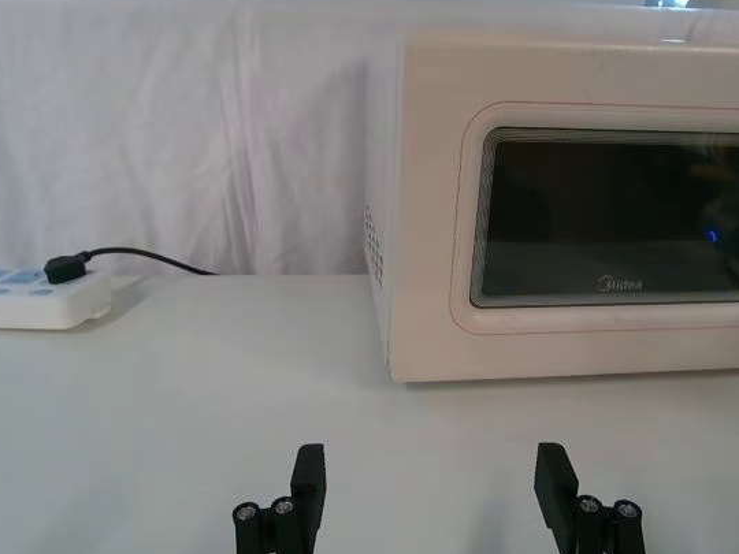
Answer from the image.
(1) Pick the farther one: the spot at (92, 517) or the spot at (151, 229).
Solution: The spot at (151, 229).
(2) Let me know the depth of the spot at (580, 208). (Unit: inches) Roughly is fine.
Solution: 14in.
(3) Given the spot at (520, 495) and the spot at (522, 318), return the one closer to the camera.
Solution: The spot at (520, 495).
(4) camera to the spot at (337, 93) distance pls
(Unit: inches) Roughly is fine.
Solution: 25in.
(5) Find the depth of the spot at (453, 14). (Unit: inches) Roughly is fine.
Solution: 24in.
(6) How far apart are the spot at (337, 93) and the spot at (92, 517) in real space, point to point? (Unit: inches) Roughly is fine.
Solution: 19in.
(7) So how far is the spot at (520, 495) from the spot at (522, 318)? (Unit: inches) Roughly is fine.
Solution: 5in.
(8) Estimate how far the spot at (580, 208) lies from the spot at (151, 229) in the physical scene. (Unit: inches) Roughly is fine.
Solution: 20in.
